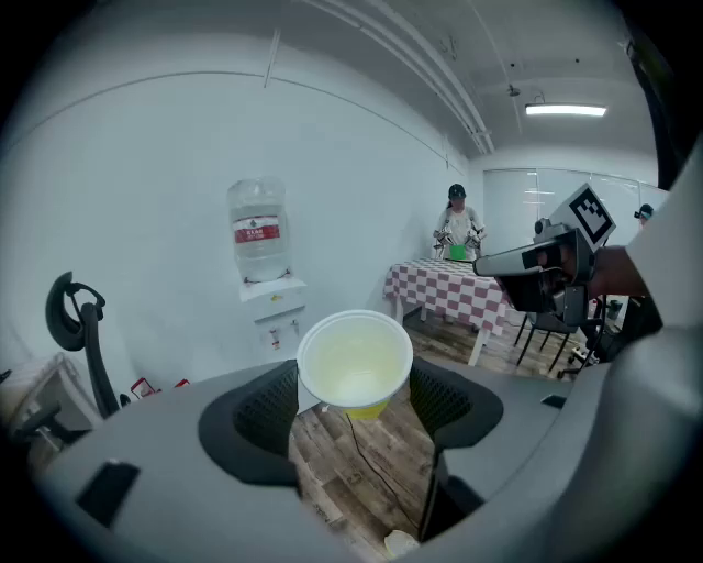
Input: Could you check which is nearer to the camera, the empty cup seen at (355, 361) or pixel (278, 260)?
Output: The empty cup seen at (355, 361), it seems.
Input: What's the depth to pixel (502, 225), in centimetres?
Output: I'd say 242.5 centimetres.
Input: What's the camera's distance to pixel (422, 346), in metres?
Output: Roughly 1.388 metres.
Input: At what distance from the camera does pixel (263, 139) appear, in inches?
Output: Pixel (263, 139) sits about 26.0 inches away.
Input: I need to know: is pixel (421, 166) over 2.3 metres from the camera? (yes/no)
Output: No
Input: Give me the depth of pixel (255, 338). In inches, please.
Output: Pixel (255, 338) sits about 24.5 inches away.
